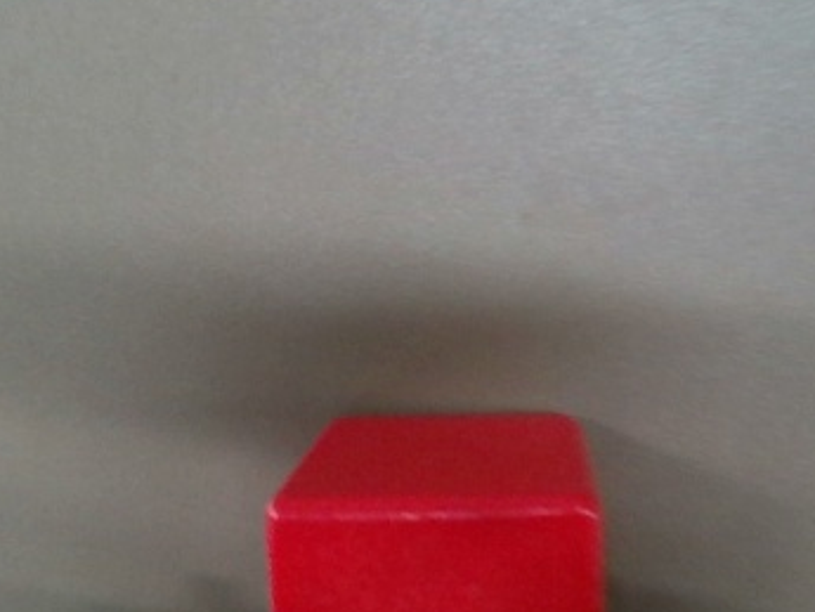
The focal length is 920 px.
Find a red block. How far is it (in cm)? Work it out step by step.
Location: (435, 539)
Opposite edges: (275, 607), (601, 607)
Span in pixels = 601 - 275 = 326 px
Actual span: about 4.8 cm
Distance from the camera = focal length * actual span / span in pixels = 920 * 4.8 / 326 = 13.5 cm
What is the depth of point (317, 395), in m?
0.18
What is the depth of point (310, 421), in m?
0.18
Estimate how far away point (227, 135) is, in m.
0.17
